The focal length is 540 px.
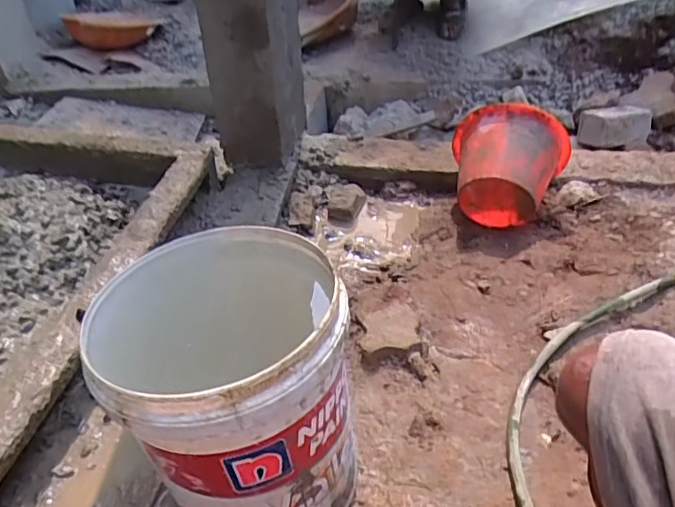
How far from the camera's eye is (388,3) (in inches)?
90.92

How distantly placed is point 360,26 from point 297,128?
39.76 inches

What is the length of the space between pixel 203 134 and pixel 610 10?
1.80 metres

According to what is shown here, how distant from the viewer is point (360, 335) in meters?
1.02

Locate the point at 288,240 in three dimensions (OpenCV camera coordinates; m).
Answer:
(-0.067, -0.017, 0.734)

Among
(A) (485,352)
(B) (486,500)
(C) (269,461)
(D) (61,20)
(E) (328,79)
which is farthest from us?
(D) (61,20)

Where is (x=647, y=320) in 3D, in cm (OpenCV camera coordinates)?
(57.8, 12.5, 100.9)

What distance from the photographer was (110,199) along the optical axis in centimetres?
137.0

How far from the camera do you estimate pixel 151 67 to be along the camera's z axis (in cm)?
217.4

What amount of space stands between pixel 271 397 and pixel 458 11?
214.6 cm

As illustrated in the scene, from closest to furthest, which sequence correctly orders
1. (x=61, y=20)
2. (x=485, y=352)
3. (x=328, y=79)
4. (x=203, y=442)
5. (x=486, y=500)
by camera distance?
(x=203, y=442), (x=486, y=500), (x=485, y=352), (x=328, y=79), (x=61, y=20)

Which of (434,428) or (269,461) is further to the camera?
(434,428)

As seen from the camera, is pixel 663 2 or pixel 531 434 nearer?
pixel 531 434

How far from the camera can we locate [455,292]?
44.14 inches

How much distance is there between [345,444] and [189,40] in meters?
2.18

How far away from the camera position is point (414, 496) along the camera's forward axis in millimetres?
776

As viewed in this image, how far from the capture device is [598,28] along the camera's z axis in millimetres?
2223

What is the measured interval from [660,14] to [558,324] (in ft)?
5.91

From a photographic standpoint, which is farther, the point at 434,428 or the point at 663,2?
the point at 663,2

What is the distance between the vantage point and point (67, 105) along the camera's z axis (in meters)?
1.98

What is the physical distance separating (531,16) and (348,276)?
1.81m

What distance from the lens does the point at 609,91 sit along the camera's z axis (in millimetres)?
1976

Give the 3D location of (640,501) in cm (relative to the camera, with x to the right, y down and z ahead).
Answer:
(21.5, 17.5, 38.3)
